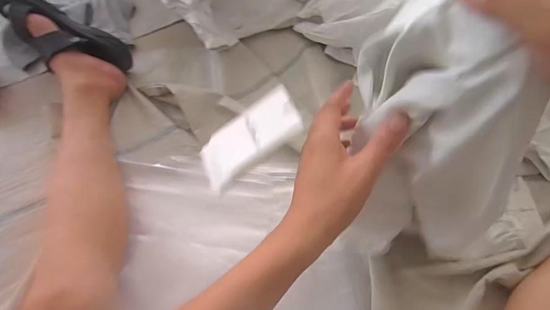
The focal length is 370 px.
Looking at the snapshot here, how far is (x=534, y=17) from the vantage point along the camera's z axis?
212 mm

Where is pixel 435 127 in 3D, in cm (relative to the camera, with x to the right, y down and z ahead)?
(14.1, -2.4, 32.1)

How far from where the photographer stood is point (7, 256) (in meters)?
0.61

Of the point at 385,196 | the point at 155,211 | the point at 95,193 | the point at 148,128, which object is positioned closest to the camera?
the point at 385,196

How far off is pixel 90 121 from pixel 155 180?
0.540 ft

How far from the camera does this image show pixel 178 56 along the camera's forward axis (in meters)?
0.87

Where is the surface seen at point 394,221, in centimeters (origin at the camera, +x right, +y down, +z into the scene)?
(17.8, 9.8, 54.5)

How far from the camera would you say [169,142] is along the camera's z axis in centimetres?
74.7

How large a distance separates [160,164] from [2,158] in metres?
0.32

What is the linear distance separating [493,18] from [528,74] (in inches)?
1.74

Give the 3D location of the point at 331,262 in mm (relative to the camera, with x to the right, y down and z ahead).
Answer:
(109, 207, 702)

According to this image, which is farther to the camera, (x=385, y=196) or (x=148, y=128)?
(x=148, y=128)

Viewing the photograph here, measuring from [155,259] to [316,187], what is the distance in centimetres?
42.2

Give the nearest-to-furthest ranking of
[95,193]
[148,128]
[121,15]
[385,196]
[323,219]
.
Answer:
[323,219] → [385,196] → [95,193] → [148,128] → [121,15]

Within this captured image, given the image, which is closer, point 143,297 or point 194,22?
point 143,297

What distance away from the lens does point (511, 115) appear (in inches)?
10.33

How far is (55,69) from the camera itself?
73.1 centimetres

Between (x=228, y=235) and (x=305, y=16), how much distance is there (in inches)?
20.33

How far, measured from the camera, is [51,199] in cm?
59.2

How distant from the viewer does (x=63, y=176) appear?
0.61m

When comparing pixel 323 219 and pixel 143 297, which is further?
pixel 143 297

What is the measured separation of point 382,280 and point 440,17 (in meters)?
0.51

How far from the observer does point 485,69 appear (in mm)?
252
